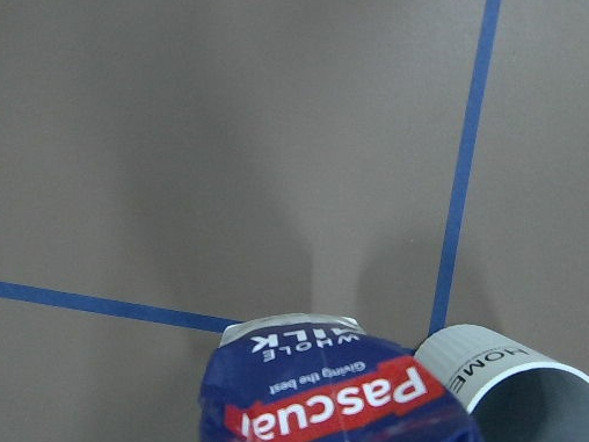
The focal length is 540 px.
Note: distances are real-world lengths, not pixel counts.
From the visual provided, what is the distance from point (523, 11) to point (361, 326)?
0.230 metres

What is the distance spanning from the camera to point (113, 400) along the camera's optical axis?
339mm

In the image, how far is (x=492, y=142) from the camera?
353mm

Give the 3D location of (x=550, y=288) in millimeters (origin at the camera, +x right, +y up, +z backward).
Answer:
(169, -44, -359)

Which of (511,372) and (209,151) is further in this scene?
(209,151)

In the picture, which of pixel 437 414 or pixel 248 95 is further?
pixel 248 95

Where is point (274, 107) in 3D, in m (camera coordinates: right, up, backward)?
(-0.013, 0.072, -0.341)

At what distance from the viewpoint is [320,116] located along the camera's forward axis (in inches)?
13.54

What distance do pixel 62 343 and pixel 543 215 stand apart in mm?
321

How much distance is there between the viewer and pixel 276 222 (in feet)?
1.129

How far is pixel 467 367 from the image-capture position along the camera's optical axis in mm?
273

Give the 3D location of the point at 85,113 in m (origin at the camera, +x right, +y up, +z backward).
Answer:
(-0.130, 0.067, -0.332)

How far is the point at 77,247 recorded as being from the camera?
0.334 m

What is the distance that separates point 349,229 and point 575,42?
0.629ft

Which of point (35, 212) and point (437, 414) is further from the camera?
point (35, 212)

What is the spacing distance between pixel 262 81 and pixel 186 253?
119 millimetres

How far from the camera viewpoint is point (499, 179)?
1.161ft

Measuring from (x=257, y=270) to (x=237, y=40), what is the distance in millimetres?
146

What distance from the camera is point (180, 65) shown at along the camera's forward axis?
335mm

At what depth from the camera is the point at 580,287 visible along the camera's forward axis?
0.361 metres

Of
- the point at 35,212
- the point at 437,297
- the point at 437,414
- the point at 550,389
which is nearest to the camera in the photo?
the point at 437,414

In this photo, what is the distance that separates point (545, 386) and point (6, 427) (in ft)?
1.060

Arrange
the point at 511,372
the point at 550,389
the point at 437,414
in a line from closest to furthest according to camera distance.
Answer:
1. the point at 437,414
2. the point at 511,372
3. the point at 550,389
